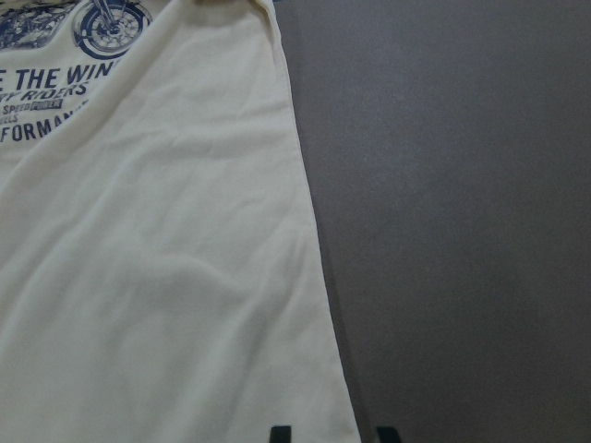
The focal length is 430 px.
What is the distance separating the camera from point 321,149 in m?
0.230

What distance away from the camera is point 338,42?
26.5 cm

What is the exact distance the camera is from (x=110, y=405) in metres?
0.178

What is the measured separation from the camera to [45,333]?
194mm

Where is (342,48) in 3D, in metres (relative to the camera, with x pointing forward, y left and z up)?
(0.262, -0.028, 0.106)

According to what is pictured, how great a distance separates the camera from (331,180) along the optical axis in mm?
221

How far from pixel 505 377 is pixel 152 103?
226 mm

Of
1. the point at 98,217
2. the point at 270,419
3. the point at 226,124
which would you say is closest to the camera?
the point at 270,419

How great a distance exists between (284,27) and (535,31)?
0.501 ft

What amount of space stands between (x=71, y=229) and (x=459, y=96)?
219 mm

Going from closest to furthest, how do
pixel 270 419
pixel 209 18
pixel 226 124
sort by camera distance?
pixel 270 419, pixel 226 124, pixel 209 18

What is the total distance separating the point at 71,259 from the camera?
209 mm

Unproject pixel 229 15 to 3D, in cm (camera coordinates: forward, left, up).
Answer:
(28.0, 4.4, 13.5)

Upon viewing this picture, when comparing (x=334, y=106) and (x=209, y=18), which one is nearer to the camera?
(x=334, y=106)

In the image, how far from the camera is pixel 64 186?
8.93 inches

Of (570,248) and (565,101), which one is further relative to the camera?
(565,101)

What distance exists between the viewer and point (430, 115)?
9.23 inches

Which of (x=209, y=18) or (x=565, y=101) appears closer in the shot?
(x=565, y=101)

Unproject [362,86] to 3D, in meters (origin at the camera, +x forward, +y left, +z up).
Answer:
(0.248, -0.038, 0.078)

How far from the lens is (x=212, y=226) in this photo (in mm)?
212

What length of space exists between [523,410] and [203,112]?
8.33 inches

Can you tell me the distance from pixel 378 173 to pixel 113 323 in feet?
0.481

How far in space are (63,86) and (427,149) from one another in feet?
0.719
